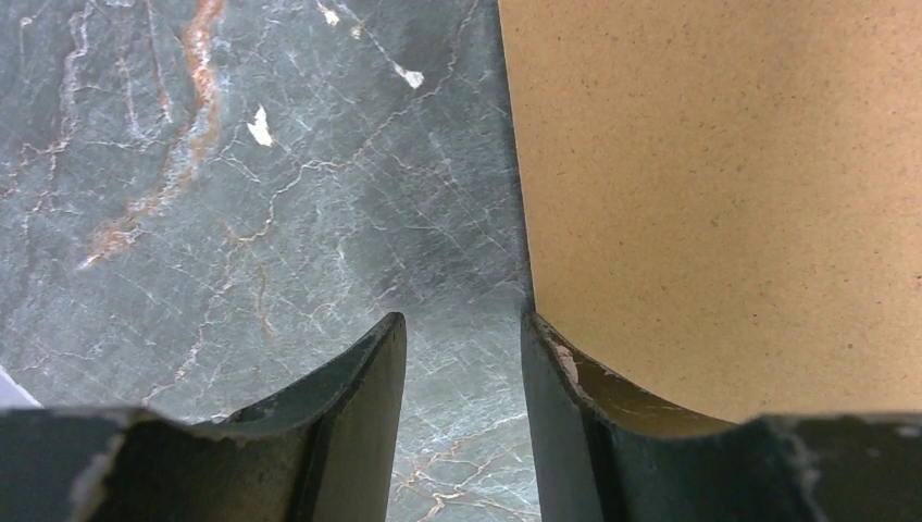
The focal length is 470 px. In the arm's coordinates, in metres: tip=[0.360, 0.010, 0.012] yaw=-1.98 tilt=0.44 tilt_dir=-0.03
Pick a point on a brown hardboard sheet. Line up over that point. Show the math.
Brown hardboard sheet: pixel (715, 114)
Going straight down, the gripper lands at: (465, 312)
Offset right in the picture ~ 0.061 m
Offset up in the picture ~ 0.066 m
Picture right, in the arm's axes = (cos(yaw), sin(yaw)) = (cos(-1.98), sin(-1.98)) = (-0.398, -0.917)
Picture up, in the arm's axes = (-sin(yaw), cos(yaw)) = (0.917, -0.398)
Move = offset right * picture right + offset up * picture up = 0.061 * (-0.398, -0.917) + 0.066 * (0.917, -0.398) = (0.036, -0.082) m
Goal = tip + move = (0.360, 0.010) + (0.036, -0.082) = (0.396, -0.072) m
Length of the move = sqrt(0.036**2 + (-0.082)**2) = 0.090 m
Already lined up (within 0.02 m)? 0.090 >= 0.02, so no
